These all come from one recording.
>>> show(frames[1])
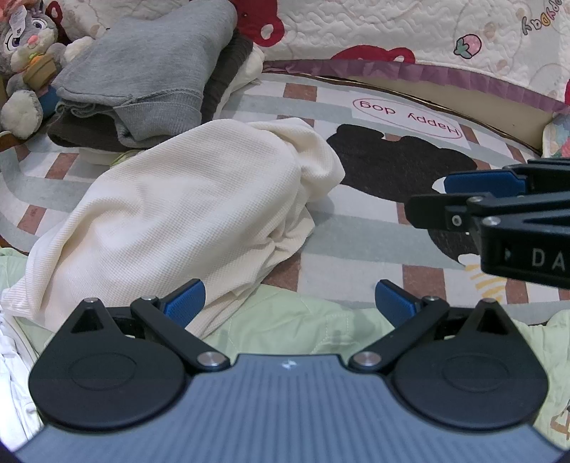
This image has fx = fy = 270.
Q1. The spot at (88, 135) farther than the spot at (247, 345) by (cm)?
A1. About 5.7cm

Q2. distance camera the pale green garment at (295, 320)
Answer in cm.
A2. About 25.3cm

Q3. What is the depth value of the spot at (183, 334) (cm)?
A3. About 7.3cm

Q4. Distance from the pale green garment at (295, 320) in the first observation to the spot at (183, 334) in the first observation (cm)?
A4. About 19.2cm

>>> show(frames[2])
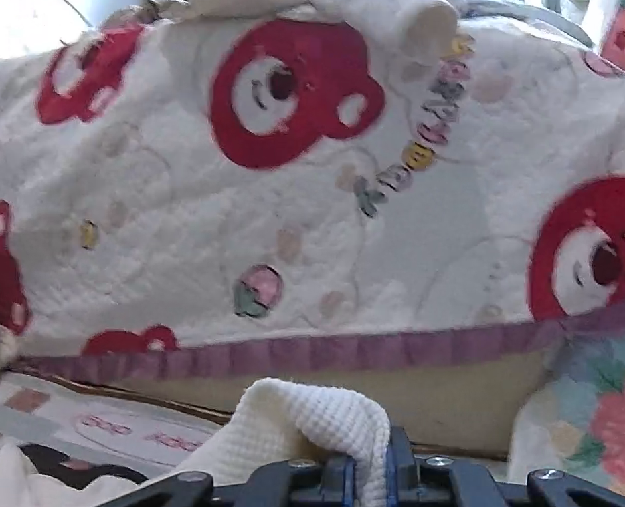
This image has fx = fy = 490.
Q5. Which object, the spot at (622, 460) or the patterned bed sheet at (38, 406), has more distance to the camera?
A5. The patterned bed sheet at (38, 406)

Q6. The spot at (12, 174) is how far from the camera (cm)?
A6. About 73.0cm

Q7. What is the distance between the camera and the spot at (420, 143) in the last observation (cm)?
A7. About 58.1cm

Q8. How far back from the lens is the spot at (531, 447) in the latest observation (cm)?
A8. About 54.1cm

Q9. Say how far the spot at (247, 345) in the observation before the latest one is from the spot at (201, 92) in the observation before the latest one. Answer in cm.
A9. About 28.7cm

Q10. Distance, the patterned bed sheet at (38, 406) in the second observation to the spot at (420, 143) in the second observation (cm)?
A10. About 68.0cm

